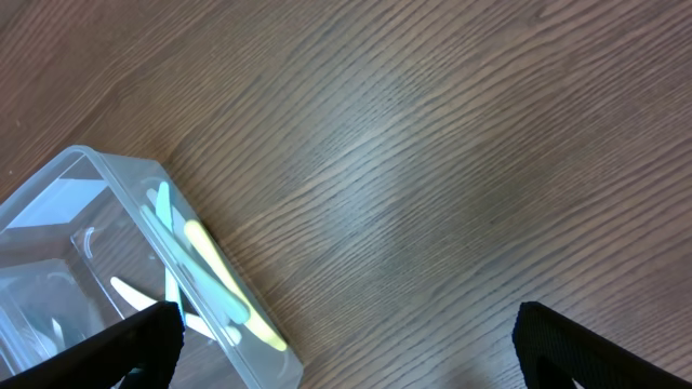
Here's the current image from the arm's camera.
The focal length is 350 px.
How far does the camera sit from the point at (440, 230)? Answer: roughly 13.6 in
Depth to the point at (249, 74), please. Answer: roughly 14.6 in
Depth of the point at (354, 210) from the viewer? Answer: roughly 14.2 in
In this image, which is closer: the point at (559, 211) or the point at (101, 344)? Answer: the point at (101, 344)
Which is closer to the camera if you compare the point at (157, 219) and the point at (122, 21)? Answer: the point at (157, 219)
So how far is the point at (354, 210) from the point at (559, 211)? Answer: roughly 7.6 in
